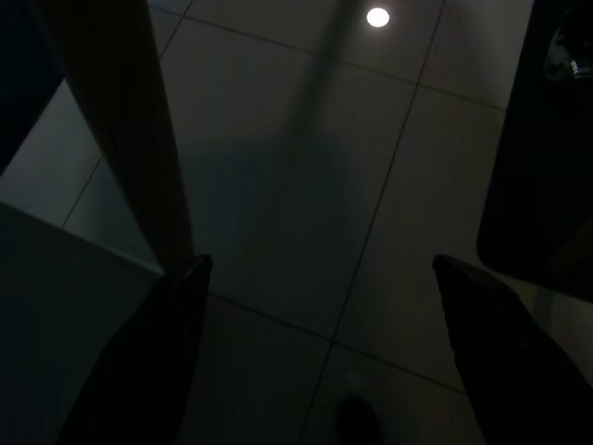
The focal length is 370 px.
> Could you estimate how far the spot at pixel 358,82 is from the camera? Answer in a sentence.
The spot at pixel 358,82 appears at a camera distance of 835 millimeters.
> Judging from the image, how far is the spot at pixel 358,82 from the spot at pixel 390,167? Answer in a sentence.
In the real scene, the spot at pixel 358,82 and the spot at pixel 390,167 are separated by 216 millimeters, point to point.
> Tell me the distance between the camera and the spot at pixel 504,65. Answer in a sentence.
From the viewpoint of this photo, the spot at pixel 504,65 is 834 millimeters away.
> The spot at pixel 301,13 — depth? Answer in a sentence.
From the viewpoint of this photo, the spot at pixel 301,13 is 884 millimeters away.
